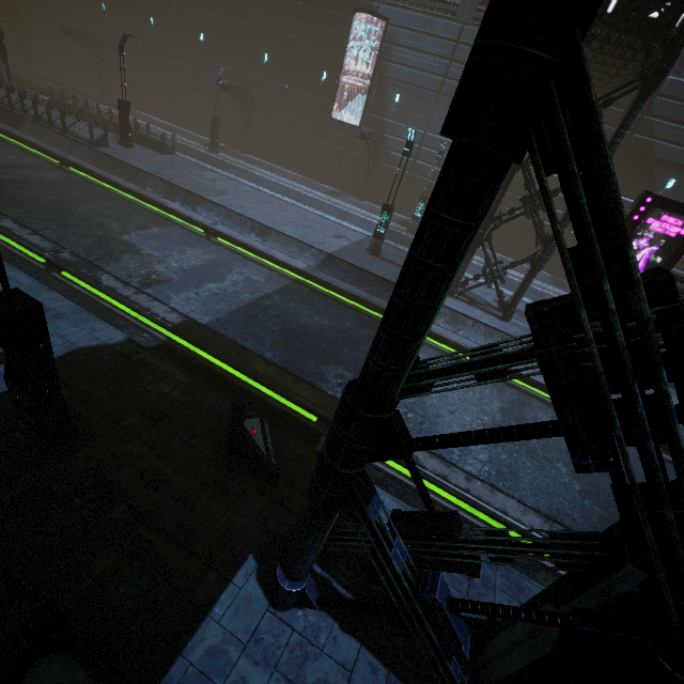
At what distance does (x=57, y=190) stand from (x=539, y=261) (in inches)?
845

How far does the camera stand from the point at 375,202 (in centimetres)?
2858

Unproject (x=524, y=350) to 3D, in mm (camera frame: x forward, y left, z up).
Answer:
(2625, -1399, -62)

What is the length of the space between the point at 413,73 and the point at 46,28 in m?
39.6

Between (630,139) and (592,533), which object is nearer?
(592,533)

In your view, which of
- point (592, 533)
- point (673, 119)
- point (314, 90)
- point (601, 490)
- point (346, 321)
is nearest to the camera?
point (592, 533)

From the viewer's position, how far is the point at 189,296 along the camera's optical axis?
38.5 feet

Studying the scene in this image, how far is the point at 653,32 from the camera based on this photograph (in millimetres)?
11281

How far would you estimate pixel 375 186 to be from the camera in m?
28.1

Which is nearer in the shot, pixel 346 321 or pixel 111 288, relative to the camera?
pixel 111 288

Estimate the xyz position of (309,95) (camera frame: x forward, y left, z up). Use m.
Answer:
(27.17, 2.59, 19.57)

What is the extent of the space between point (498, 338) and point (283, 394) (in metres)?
9.87

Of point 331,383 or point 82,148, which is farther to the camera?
point 82,148

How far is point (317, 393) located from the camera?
8469 mm

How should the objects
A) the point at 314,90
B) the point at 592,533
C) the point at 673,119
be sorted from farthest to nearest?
the point at 314,90 → the point at 673,119 → the point at 592,533

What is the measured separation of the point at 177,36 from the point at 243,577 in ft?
135

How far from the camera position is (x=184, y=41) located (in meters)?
29.8

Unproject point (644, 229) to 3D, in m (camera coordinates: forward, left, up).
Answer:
(12.52, -11.09, 4.13)

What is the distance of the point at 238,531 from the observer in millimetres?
5055

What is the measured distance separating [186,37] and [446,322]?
1364 inches

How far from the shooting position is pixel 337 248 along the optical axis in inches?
659

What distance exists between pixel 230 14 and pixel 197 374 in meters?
33.1

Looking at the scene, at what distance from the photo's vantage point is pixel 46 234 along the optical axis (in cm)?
1248
